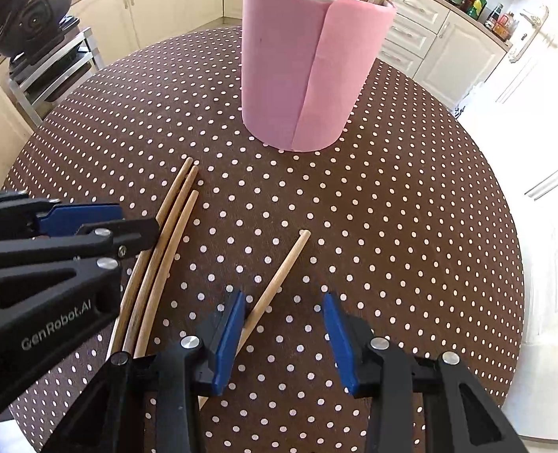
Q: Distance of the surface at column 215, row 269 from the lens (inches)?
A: 5.0 inches.
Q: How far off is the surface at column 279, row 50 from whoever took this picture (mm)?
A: 96 millimetres.
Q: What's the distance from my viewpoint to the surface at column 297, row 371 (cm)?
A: 11.0 centimetres.
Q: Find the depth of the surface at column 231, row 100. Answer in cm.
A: 17.5 centimetres.
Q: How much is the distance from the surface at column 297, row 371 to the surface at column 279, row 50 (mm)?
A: 161 millimetres.
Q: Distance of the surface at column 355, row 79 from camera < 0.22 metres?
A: Yes.
